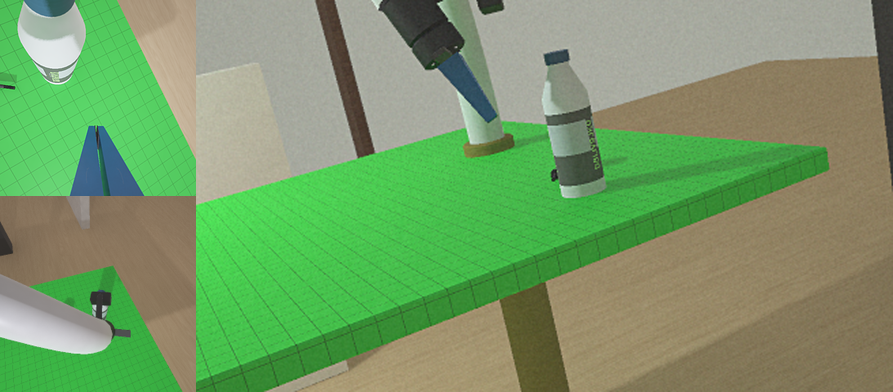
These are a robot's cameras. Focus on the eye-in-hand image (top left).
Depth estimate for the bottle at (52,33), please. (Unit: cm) roughly 8.4 centimetres
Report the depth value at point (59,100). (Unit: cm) roughly 22.4 centimetres
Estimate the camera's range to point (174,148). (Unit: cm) roughly 28.1 centimetres
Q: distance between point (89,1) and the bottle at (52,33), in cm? roughly 21.2 centimetres
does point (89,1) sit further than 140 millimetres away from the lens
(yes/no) yes
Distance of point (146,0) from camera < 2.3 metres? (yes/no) yes
